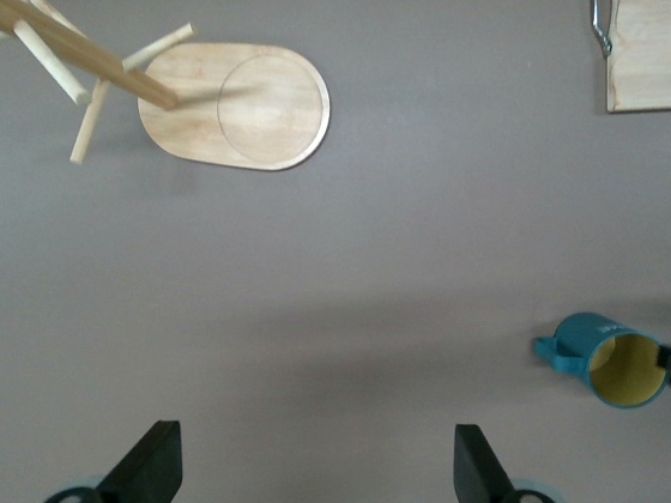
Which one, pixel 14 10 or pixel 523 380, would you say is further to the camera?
pixel 523 380

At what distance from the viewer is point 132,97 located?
54.5 centimetres

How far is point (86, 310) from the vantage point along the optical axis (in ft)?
1.880

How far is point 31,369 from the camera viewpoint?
584mm

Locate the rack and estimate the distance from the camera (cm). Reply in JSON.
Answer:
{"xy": [237, 105], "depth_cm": 53.0}

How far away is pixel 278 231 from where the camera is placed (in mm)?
550

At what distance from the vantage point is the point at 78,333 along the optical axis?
1.890 ft

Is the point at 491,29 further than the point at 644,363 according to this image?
Yes

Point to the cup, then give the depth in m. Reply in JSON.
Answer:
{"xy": [615, 362], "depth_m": 0.521}

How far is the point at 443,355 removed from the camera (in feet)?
1.817

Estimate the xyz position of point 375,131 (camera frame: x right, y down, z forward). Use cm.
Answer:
(4.6, -13.8, 53.2)

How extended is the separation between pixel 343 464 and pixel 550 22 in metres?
0.573

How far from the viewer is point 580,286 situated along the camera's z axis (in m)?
0.537

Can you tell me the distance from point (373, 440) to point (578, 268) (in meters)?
0.322

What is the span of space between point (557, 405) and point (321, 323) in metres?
0.304

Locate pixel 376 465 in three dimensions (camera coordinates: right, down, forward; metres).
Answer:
(0.052, 0.267, 0.572)

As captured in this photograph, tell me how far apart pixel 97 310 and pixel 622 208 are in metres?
0.636

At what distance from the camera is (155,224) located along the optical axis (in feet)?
1.829

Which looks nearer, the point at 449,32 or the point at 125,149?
the point at 449,32
